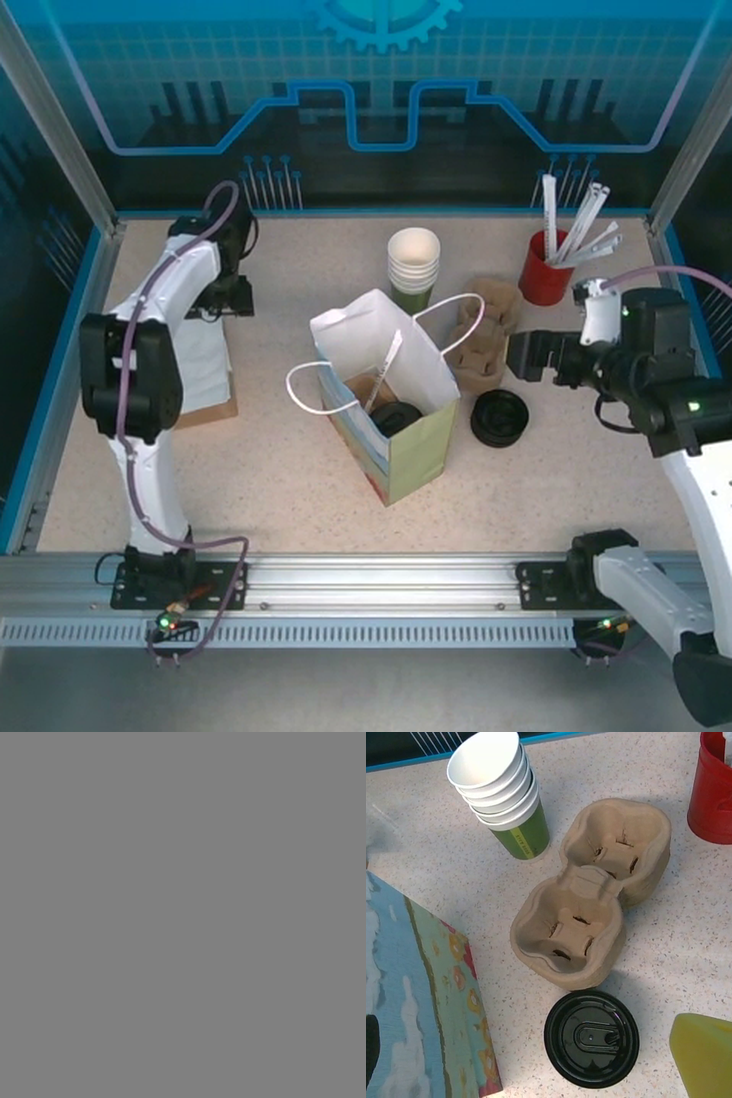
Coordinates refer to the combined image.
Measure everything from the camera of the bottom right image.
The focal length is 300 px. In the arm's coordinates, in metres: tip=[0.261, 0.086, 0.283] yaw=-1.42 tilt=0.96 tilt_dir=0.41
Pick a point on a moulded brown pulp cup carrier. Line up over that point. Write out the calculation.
Moulded brown pulp cup carrier: pixel (588, 907)
Going straight down, the gripper lands at: (604, 1050)
Offset right in the image: about 0.005 m (measured parallel to the ground, though from here the point appears left of the landing spot)
Offset up in the image: about 0.139 m
Image right, in the arm's axes = (cos(yaw), sin(yaw)) = (cos(-1.42), sin(-1.42)) = (0.150, -0.989)
Image up, in the arm's axes = (-sin(yaw), cos(yaw)) = (0.989, 0.150)
Move = offset right * image right + offset up * image up = 0.005 * (0.150, -0.989) + 0.139 * (0.989, 0.150) = (0.138, 0.016) m
Target = tip + move = (0.261, 0.086) + (0.138, 0.016) = (0.399, 0.102) m
Distance to move = sqrt(0.138^2 + 0.016^2) = 0.139 m
Lined up before moving (within 0.02 m)? 0.139 >= 0.02, so no
